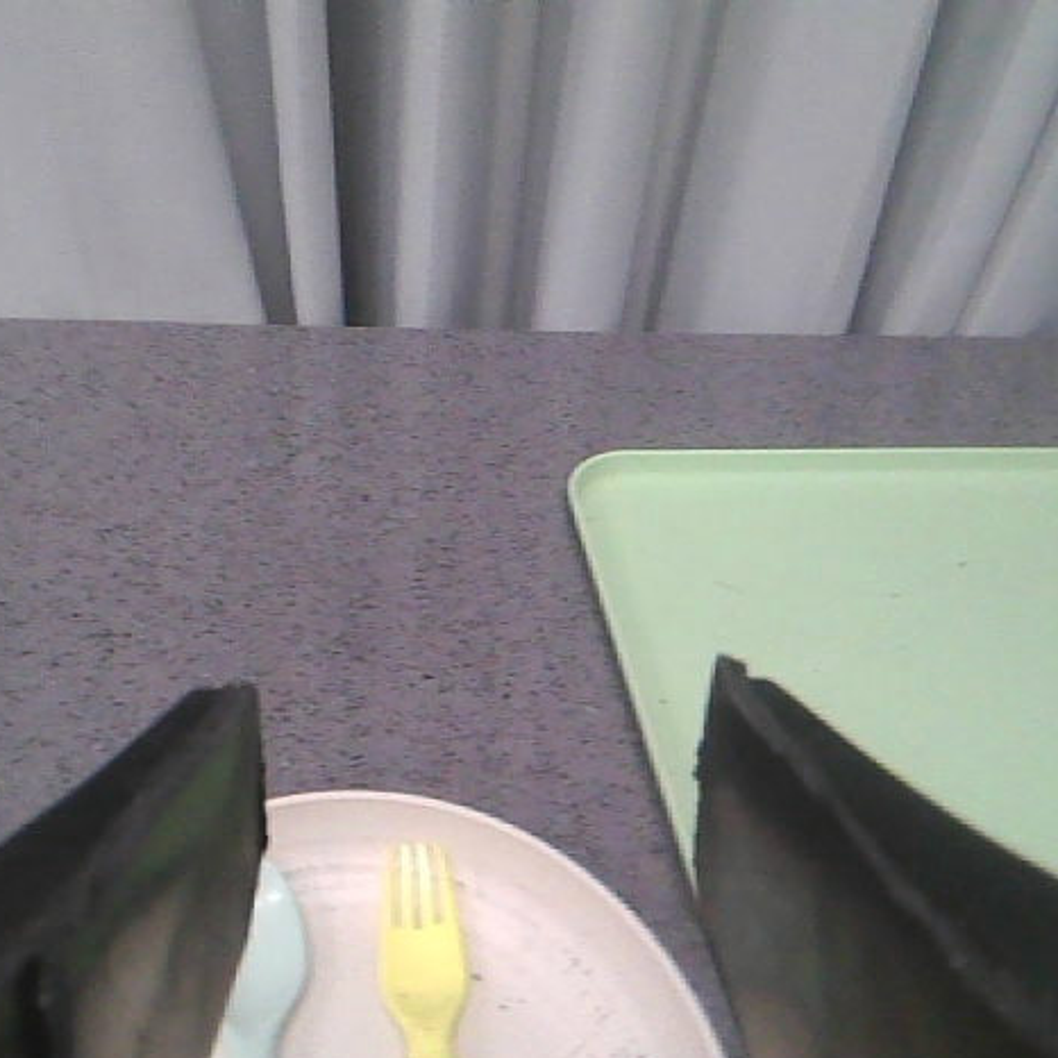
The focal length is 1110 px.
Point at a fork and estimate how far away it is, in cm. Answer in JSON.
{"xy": [423, 952], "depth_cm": 33.4}
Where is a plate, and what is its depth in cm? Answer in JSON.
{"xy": [580, 1000], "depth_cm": 32.7}
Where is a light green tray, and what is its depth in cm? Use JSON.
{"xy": [984, 614], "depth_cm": 47.4}
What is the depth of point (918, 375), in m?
0.645
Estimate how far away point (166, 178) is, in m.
0.574
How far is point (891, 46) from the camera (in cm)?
58.1
